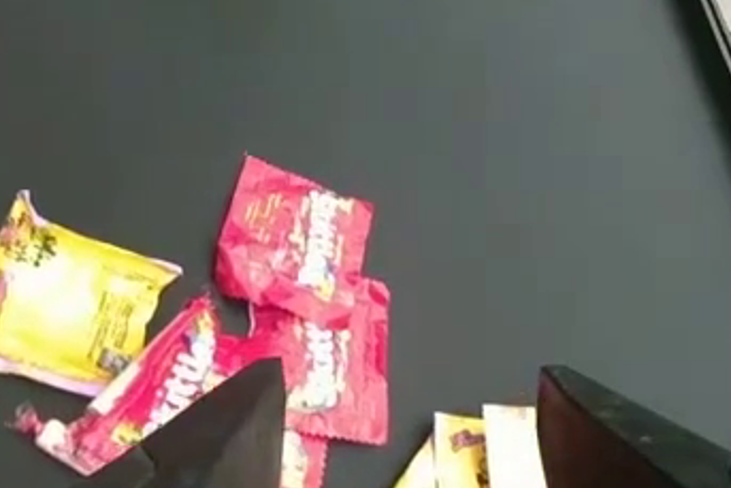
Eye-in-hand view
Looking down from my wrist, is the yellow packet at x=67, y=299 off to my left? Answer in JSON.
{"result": true}
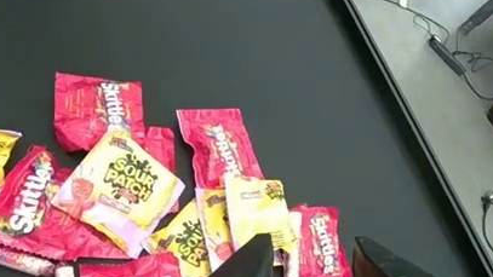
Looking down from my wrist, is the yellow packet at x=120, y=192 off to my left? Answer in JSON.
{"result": true}
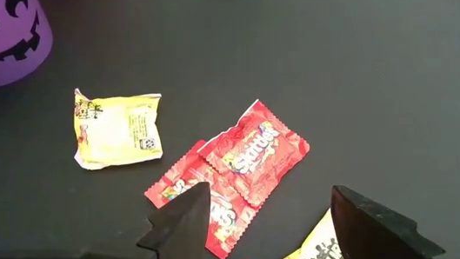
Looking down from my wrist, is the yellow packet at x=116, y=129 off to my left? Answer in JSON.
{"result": true}
